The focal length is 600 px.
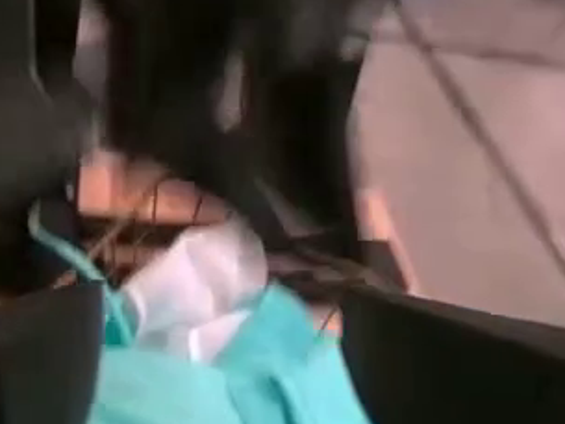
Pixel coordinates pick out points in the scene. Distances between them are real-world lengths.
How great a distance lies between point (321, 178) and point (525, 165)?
2744mm

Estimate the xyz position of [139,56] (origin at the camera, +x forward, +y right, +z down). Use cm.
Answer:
(16.5, -4.1, -4.4)

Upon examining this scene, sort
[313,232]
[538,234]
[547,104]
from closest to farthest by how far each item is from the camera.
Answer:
1. [313,232]
2. [538,234]
3. [547,104]

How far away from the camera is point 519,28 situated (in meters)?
3.93

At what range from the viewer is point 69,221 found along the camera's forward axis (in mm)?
509

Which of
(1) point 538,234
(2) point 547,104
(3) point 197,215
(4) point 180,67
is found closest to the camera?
(4) point 180,67

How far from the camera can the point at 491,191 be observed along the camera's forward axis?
8.272ft

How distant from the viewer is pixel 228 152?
18.0 centimetres

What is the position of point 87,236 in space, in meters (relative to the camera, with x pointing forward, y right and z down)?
(0.535, -0.181, 0.023)

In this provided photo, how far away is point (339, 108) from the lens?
0.20 meters

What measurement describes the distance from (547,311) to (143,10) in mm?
2170

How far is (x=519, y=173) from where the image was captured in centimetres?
269.4

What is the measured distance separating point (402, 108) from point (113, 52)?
2735 millimetres

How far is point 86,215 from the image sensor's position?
0.55m

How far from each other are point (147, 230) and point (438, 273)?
5.371 ft

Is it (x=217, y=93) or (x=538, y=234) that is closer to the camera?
(x=217, y=93)

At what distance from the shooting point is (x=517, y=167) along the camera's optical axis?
2.73 metres

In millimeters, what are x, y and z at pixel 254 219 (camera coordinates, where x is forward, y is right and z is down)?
(193, -10, 2)

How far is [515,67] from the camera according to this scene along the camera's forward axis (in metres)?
3.49

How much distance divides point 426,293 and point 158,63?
1895 mm

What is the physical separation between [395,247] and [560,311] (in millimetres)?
1676

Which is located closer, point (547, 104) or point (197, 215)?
point (197, 215)
